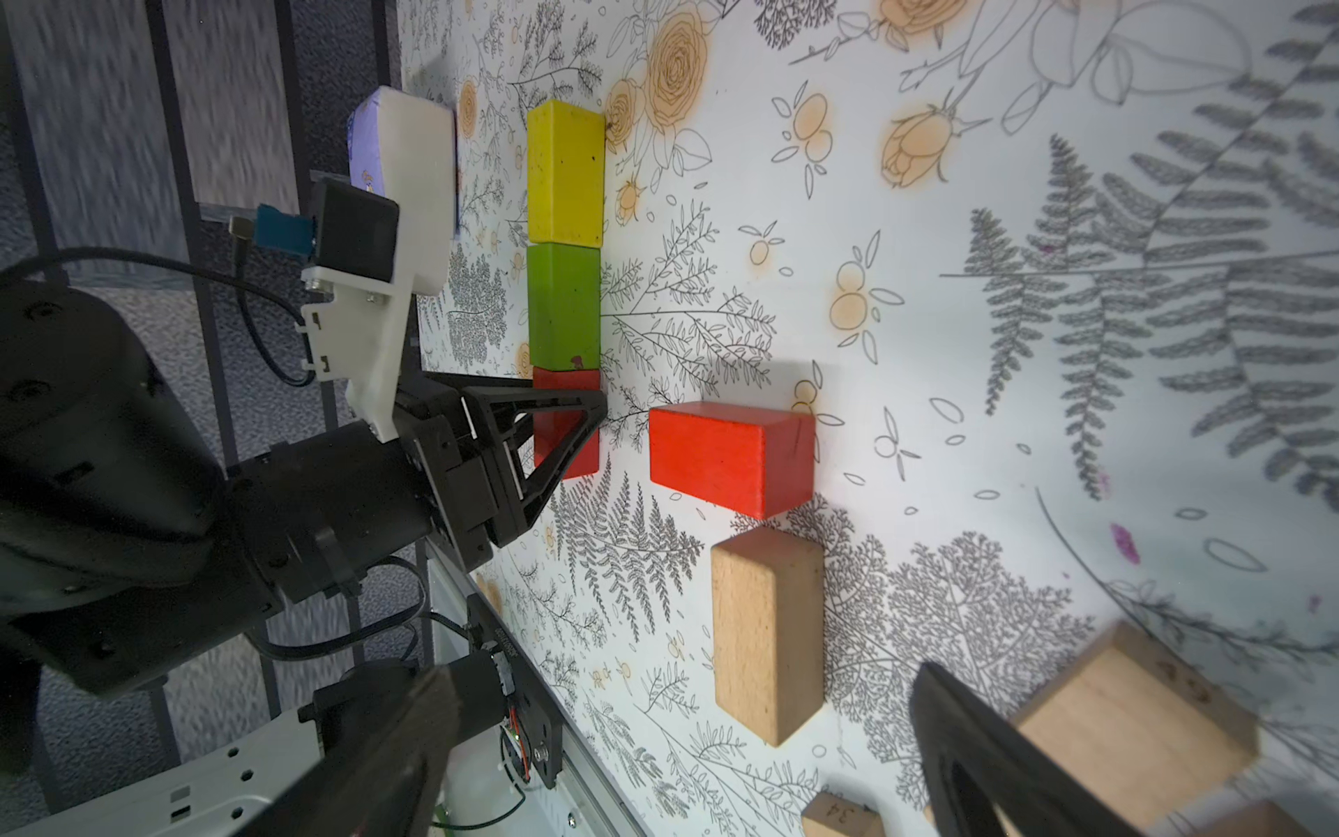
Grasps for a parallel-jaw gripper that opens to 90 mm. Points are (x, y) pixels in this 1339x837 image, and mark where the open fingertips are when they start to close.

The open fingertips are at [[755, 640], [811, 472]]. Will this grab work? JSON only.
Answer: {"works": false, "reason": "finger_hits_object"}

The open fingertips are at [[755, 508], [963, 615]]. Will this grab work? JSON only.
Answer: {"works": false, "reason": "blocked"}

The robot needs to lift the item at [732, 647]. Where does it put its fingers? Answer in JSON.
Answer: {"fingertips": [[706, 552], [887, 708]]}

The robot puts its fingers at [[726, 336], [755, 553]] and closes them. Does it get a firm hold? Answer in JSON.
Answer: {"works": false, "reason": "blocked"}

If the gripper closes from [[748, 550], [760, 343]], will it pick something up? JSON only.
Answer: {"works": false, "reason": "blocked"}

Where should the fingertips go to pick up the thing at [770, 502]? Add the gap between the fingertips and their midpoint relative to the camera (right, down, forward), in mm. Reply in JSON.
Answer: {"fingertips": [[665, 405], [848, 408]], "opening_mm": 89, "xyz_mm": [25, -5, 181]}

